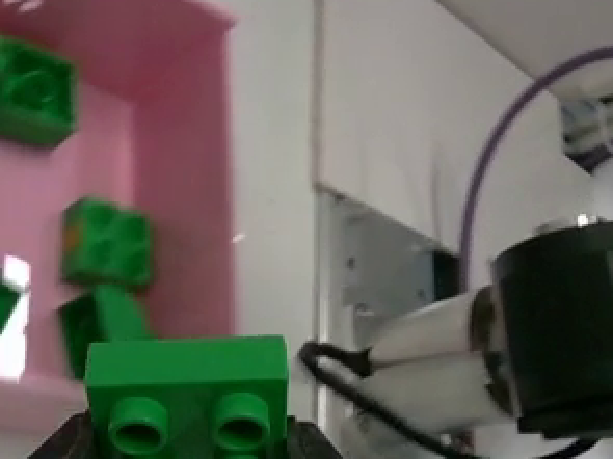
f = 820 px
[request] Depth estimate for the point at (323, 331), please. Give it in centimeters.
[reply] That's 42.3 cm.
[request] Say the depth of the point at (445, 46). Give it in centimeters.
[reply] I'd say 60.6 cm.
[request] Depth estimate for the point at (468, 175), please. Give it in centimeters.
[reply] Depth: 57.4 cm.
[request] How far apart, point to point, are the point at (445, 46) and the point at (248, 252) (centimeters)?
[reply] That's roughly 27.3 cm.
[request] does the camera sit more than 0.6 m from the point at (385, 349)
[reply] No.
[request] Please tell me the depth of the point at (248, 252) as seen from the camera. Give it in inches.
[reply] 16.1 in or so.
